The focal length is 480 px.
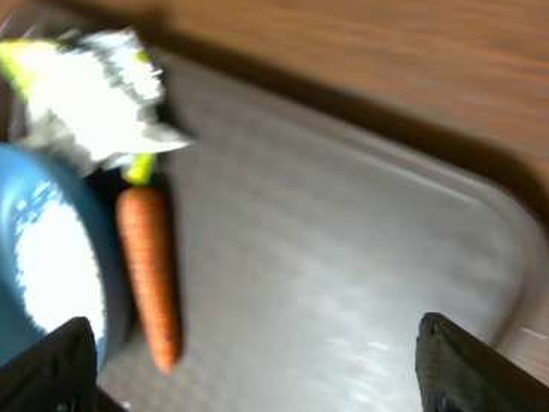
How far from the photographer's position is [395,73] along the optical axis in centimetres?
24.3

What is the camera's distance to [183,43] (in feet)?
0.98

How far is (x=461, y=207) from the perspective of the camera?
238 millimetres

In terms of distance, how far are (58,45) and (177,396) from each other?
10.35 inches

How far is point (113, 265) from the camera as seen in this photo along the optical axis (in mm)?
320

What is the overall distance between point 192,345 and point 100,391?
0.12 m

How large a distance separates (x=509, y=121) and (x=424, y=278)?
87 millimetres

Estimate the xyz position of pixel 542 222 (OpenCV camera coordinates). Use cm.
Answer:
(12.1, 0.7, 22.6)

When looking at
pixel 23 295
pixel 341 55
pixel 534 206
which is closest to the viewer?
pixel 534 206

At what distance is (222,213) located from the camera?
0.31 metres

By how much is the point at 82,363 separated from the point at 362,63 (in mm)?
207

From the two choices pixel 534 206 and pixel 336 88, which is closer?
pixel 534 206

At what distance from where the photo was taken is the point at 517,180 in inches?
8.95

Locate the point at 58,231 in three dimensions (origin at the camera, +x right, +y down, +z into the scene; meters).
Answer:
(-0.176, 0.021, 0.384)

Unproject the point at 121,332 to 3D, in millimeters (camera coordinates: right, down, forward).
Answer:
(-109, 89, 341)

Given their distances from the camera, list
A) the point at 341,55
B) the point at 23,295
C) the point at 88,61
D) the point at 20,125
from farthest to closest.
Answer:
the point at 23,295, the point at 20,125, the point at 88,61, the point at 341,55

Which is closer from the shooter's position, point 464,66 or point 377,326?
point 464,66

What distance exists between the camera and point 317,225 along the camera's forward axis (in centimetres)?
27.7

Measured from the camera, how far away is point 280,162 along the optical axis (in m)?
0.28

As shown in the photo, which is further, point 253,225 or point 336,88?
point 253,225

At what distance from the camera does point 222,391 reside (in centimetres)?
33.9

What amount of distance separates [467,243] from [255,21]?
16.5 centimetres

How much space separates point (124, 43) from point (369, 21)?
0.15 m
